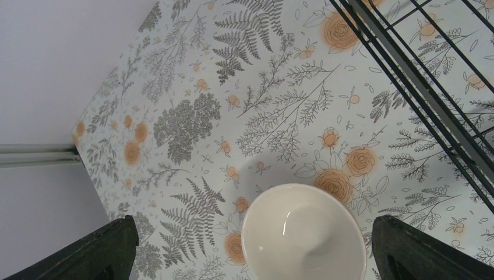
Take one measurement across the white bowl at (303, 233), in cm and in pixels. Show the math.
Actual span ≈ 11.1 cm
Edge pixels: (241, 231), (360, 231)
Span in pixels = 360 - 241 = 119 px
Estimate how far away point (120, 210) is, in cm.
43.5
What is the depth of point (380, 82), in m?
0.25
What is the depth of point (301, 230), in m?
0.28
